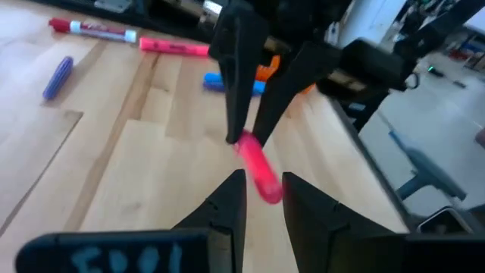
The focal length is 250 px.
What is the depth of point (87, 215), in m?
0.182
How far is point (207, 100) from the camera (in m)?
0.340
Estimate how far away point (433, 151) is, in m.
2.096
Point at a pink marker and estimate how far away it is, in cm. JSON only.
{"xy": [248, 146], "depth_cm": 14.1}
